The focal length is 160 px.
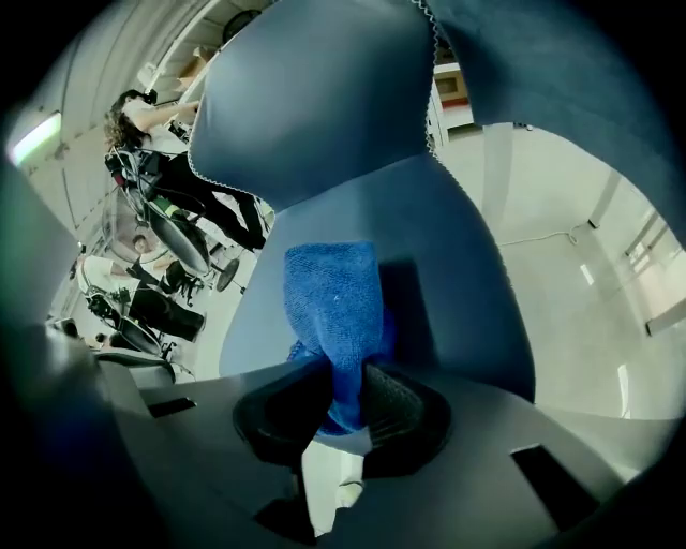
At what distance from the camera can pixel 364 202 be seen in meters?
0.231

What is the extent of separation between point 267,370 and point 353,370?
0.051m

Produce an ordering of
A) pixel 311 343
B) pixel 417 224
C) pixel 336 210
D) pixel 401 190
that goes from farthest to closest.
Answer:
pixel 336 210
pixel 401 190
pixel 417 224
pixel 311 343

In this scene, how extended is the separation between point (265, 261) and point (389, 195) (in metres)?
0.253

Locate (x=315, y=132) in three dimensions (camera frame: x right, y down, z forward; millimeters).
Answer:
(-51, -233, 213)

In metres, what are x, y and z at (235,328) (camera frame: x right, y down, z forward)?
(-0.198, 0.097, 0.246)

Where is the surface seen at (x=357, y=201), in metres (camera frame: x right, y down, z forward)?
(0.017, -0.115, 0.241)

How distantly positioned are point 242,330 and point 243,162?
31.9 centimetres

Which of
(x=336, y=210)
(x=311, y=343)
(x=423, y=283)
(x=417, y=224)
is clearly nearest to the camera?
(x=311, y=343)

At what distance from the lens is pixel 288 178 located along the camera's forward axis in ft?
0.957

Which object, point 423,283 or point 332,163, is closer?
point 423,283

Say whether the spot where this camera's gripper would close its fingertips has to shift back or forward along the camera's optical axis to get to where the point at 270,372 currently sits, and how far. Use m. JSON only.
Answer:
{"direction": "back", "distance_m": 0.034}

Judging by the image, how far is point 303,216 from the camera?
303 millimetres

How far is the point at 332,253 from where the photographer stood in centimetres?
11.1

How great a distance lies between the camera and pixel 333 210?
0.260 metres

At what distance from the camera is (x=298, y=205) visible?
1.132 feet

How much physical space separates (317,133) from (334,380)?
32.7cm

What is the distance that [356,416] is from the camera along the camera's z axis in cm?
9.3

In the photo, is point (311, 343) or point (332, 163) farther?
point (332, 163)

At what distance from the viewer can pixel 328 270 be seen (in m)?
0.107

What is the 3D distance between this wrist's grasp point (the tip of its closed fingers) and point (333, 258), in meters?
0.063

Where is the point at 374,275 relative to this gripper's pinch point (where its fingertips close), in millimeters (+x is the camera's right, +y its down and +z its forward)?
(26, -52, 4)

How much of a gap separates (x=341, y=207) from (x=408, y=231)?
132 millimetres

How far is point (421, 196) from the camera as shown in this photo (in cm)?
18.2

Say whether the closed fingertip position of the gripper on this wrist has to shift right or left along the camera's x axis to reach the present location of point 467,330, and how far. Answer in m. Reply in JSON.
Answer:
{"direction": "right", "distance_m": 0.096}

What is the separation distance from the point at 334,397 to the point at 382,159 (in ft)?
1.088

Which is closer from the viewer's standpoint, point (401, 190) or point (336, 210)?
point (401, 190)
